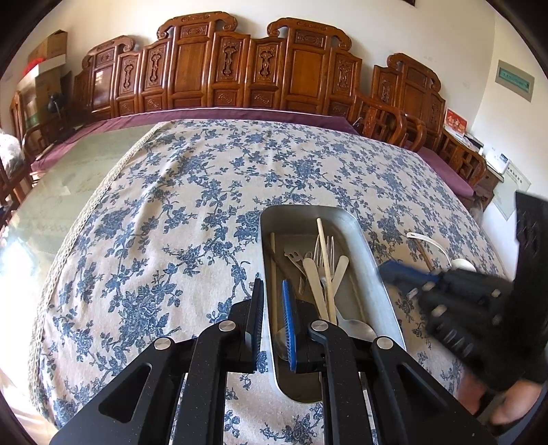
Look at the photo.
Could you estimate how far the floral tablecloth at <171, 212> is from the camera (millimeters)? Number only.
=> 294
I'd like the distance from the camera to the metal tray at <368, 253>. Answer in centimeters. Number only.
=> 21.9
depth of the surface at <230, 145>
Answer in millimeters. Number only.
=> 457
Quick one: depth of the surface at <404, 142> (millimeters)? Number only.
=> 827
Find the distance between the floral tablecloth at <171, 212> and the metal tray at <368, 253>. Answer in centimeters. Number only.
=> 27.8
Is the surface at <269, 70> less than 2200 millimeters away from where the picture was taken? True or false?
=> True.
